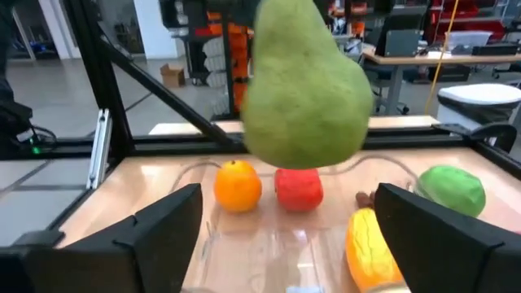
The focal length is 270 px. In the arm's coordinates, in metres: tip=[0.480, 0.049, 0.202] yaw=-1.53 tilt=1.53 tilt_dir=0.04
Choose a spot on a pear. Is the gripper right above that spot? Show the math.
Pear: pixel (305, 89)
Where the gripper would land: below the image
Gap right in the image ≈ 0.010 m
Gap up in the image ≈ 0.021 m
Image right, in the arm's axes = (cos(yaw), sin(yaw)) = (cos(-1.53), sin(-1.53)) = (0.041, -0.999)
Image up, in the arm's axes = (-sin(yaw), cos(yaw)) = (0.999, 0.041)
Move = gap right × image right + gap up × image up = 0.010 × (0.041, -0.999) + 0.021 × (0.999, 0.041) = (0.021, -0.009) m
Goal = tip + move = (0.480, 0.049) + (0.021, -0.009) = (0.501, 0.040) m
Length of the move = √(0.021² + (-0.009)²) = 0.023 m
Lined up (within 0.02 m)? 0.023 ≥ 0.02, so no
